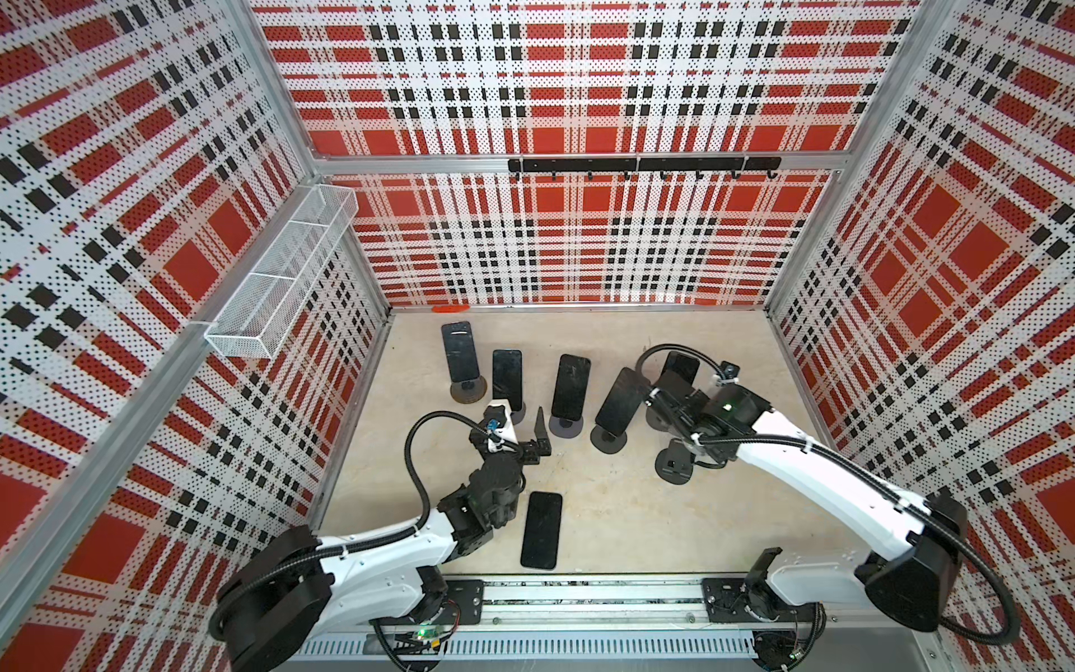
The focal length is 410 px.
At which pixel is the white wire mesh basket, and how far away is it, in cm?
(255, 323), 69.4 cm
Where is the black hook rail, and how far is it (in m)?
(625, 164), 0.896 m
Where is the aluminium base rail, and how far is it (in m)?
(523, 621), 0.740 m
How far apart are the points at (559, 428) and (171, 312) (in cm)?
72.3
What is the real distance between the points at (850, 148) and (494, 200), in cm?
80.8
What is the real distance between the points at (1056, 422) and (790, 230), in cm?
66.1
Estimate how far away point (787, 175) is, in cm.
95.9
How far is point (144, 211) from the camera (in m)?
0.56
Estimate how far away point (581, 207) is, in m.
1.03
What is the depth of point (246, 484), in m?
0.73
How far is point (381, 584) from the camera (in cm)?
57.4
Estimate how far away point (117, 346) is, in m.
0.53
